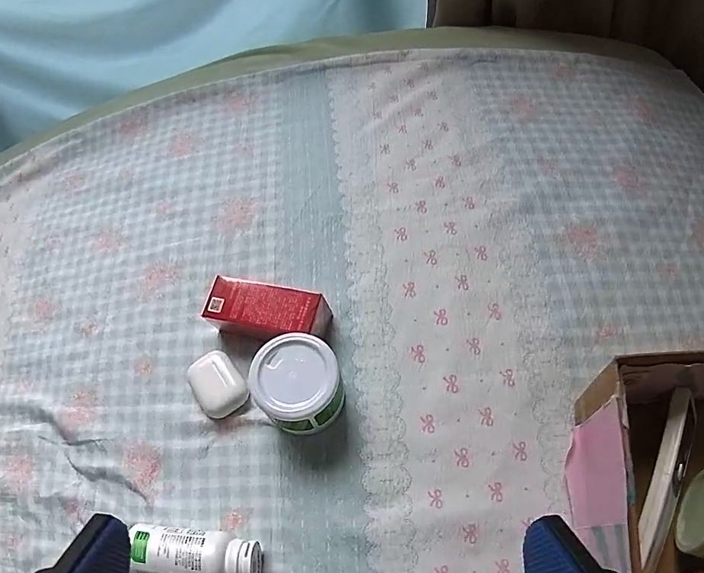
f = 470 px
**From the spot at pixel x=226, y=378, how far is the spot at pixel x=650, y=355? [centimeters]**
33.3 centimeters

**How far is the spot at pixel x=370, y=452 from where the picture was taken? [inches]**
14.0 inches

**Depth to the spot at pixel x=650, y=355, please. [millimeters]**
266 millimeters

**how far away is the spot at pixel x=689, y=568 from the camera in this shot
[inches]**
10.1 inches

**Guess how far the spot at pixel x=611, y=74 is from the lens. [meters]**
0.551 meters

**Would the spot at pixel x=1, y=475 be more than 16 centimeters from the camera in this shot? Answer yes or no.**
yes

